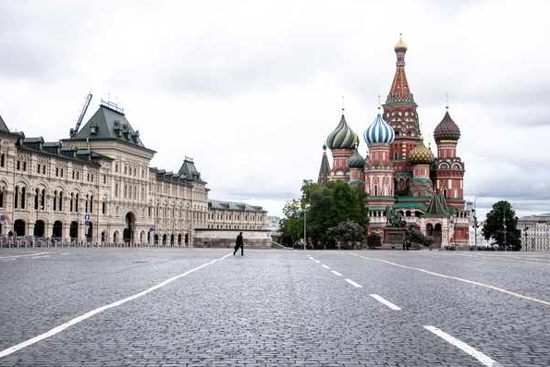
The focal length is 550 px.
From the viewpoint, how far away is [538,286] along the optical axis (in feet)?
42.7

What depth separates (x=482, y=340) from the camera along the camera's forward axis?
20.5 feet

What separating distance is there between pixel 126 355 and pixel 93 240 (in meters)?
70.6

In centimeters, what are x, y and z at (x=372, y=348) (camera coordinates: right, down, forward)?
(102, 173, 579)

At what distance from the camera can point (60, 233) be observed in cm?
6757

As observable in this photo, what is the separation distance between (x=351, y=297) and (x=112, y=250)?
3510cm

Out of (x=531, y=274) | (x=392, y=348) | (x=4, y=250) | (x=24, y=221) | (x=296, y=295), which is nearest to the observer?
(x=392, y=348)

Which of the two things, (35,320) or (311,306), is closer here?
(35,320)

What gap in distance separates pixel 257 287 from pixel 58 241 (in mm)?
51656

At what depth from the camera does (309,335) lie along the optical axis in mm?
6497

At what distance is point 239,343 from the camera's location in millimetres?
6017

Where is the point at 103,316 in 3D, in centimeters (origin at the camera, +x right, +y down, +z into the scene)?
(-241, 187, 767)

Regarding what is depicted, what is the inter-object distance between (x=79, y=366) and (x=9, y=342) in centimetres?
146

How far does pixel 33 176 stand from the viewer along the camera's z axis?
204 ft

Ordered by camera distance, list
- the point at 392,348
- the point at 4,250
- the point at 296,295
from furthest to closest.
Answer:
the point at 4,250 → the point at 296,295 → the point at 392,348

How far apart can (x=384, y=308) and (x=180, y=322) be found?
10.9 feet

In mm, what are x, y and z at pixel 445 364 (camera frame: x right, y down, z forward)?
(1570, 1675, 5134)

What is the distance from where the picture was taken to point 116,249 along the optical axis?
151 ft

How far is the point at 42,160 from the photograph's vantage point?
210ft

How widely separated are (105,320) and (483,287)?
871cm

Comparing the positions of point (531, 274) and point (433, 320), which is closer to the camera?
point (433, 320)

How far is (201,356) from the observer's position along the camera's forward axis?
17.7 ft

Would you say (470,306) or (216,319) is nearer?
(216,319)
